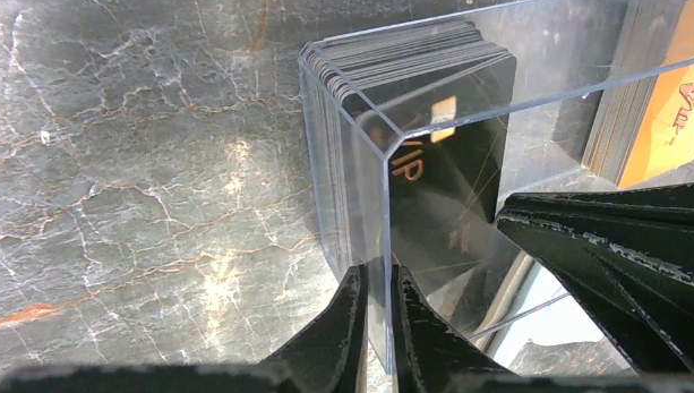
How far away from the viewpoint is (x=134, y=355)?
0.195 meters

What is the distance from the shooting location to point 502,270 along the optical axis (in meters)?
0.221

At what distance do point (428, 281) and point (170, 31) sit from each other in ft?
0.379

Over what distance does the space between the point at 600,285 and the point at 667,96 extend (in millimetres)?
93

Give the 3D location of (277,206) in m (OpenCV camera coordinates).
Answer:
(-0.025, 0.004, 0.182)

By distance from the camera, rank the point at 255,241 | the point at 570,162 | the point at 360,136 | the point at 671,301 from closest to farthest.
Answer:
the point at 360,136
the point at 671,301
the point at 255,241
the point at 570,162

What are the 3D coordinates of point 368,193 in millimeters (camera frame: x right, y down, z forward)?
(6, -1, 126)

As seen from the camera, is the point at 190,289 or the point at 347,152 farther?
the point at 190,289

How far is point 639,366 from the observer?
0.499 ft

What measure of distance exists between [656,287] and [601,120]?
0.101m

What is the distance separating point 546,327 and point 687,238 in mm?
198

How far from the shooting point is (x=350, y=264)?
167mm

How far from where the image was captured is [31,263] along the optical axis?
15.7 cm

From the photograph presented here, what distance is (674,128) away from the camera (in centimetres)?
20.9

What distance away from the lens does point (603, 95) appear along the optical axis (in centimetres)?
21.3

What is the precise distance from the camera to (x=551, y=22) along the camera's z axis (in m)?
0.175

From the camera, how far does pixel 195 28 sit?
5.40 inches

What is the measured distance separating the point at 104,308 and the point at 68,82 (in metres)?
0.083

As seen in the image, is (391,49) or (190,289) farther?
(190,289)

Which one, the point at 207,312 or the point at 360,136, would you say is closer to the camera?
the point at 360,136

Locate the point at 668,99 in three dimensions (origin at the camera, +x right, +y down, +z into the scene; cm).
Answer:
(13.5, -4.1, 19.5)

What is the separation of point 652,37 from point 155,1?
16.1 cm

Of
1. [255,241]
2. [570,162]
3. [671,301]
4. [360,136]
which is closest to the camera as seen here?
[360,136]
